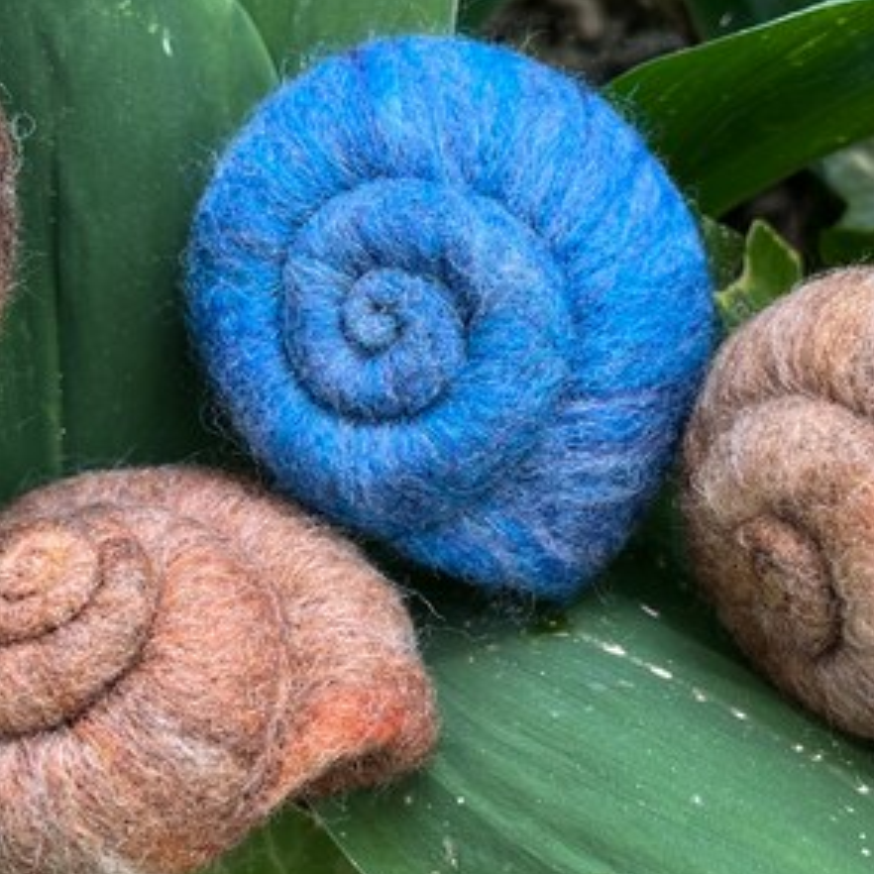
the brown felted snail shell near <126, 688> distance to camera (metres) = 0.346
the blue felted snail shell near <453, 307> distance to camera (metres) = 0.365
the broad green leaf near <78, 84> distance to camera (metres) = 0.388
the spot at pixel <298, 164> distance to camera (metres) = 0.373
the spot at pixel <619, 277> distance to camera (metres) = 0.373
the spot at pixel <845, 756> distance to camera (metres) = 0.380
